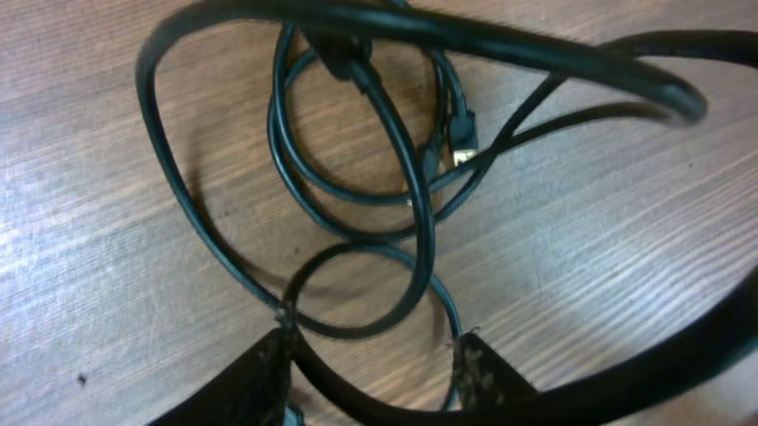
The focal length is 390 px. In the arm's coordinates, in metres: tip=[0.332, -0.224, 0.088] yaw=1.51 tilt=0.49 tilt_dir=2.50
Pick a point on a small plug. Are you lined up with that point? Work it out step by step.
Small plug: at (462, 123)
Going straight down, the gripper lands at: (320, 272)
Offset right in the picture ≈ 0.072 m
Offset up in the picture ≈ 0.077 m
Picture right, in the arm's axes = (cos(yaw), sin(yaw)) = (cos(1.51), sin(1.51)) = (0.061, 0.998)
Picture up, in the arm's axes = (-sin(yaw), cos(yaw)) = (-0.998, 0.061)
Move = offset right · picture right + offset up · picture up = 0.072 · (0.061, 0.998) + 0.077 · (-0.998, 0.061) = (-0.072, 0.077) m
Goal = tip + move = (0.332, -0.224) + (-0.072, 0.077) = (0.260, -0.147) m
Length of the move = √((-0.072)² + 0.077²) = 0.105 m
Lined up (within 0.02 m)? 0.105 ≥ 0.02, so no
